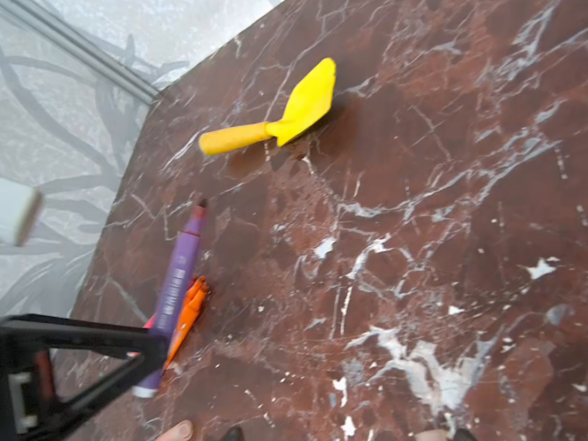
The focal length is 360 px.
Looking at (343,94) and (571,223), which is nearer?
(571,223)

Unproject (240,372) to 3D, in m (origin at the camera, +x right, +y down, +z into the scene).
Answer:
(-0.043, 0.119, 0.306)

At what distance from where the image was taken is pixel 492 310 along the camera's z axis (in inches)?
7.19

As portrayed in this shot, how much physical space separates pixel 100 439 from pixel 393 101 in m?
0.46

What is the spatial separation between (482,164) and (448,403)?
137 mm

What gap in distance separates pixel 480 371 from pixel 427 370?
0.098 ft

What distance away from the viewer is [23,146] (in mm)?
704

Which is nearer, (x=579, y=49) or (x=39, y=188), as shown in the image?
(x=579, y=49)

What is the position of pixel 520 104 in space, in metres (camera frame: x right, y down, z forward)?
(0.145, -0.069, 0.216)

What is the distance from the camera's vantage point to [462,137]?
238 mm

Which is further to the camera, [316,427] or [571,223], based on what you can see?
[316,427]

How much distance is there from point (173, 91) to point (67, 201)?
0.896 feet

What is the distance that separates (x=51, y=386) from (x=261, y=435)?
13.5 cm

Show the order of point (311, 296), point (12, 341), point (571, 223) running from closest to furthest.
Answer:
point (571, 223), point (12, 341), point (311, 296)

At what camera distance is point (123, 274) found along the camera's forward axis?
56.1 centimetres

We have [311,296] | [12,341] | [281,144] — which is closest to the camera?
[12,341]

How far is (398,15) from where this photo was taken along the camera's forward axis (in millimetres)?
339

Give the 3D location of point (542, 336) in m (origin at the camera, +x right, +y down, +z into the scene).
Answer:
(0.123, 0.054, 0.161)

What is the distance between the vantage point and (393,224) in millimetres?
252

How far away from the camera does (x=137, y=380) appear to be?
8.95 inches

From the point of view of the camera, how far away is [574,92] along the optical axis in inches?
7.67

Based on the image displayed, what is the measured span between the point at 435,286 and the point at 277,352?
0.14 m

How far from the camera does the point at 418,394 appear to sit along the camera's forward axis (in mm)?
194
